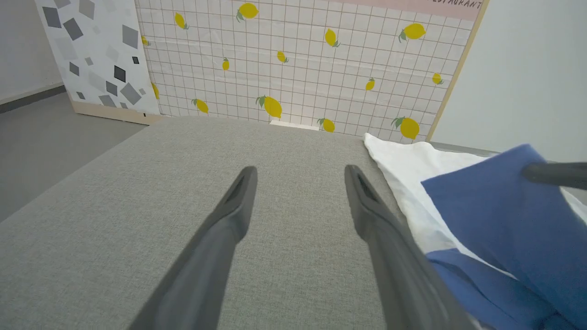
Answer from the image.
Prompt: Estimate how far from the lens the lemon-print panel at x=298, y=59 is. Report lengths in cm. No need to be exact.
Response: Around 87 cm

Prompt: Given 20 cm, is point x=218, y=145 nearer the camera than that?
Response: No

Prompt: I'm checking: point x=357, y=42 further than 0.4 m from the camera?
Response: Yes

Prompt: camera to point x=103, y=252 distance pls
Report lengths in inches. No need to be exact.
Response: Around 9 in

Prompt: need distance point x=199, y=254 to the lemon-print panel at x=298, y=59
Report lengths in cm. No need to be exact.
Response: Around 90 cm

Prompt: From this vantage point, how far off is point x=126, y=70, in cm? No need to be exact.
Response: Around 100 cm

